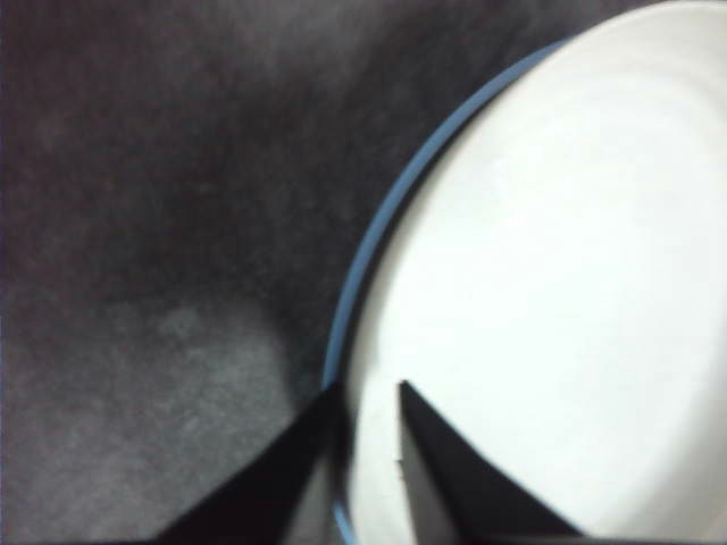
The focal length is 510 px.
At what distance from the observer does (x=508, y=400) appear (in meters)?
0.166

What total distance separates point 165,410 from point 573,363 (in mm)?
130

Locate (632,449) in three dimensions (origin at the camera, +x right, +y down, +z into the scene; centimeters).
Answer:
(10.0, 6.8, 19.9)

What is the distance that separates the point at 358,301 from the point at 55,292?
0.244 ft

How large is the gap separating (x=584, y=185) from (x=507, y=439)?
8.5cm

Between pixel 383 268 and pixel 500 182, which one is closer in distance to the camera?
pixel 383 268

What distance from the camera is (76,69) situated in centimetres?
11.7

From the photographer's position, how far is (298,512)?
7.7cm

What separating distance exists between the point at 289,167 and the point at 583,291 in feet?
0.335

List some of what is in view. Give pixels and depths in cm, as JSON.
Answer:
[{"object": "white plate", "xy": [544, 284], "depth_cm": 16.0}]

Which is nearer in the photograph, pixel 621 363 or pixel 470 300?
pixel 470 300

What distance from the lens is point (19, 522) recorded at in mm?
132

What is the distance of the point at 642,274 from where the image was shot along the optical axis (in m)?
0.179

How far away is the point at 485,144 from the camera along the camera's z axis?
0.131 m

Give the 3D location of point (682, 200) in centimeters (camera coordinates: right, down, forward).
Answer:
(10.3, -2.4, 17.3)

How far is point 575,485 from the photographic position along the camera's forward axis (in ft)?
0.622

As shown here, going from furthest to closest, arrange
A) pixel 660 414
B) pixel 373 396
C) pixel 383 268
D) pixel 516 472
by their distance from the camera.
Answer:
pixel 660 414 → pixel 516 472 → pixel 373 396 → pixel 383 268

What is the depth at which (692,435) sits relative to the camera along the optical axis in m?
0.207
